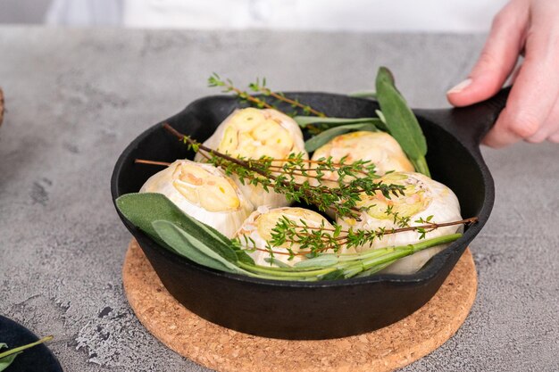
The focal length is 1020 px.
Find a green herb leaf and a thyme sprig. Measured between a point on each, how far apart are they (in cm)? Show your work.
Green herb leaf: pixel (173, 214), depth ≈ 44.3 cm
Thyme sprig: pixel (292, 178), depth ≈ 48.4 cm
Difference across the image ≈ 5.4 cm
Depth difference = 48.4 - 44.3 = 4.1 cm
Straight-line distance = √(difference across the image² + depth difference²) = √(5.4² + 4.1²) = 6.8 cm
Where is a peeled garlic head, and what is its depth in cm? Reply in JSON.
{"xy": [406, 206], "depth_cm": 47.3}
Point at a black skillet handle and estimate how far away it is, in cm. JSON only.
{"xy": [470, 118], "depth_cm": 55.5}
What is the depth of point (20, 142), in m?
0.657
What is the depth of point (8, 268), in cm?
53.4
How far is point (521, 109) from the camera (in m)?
0.556
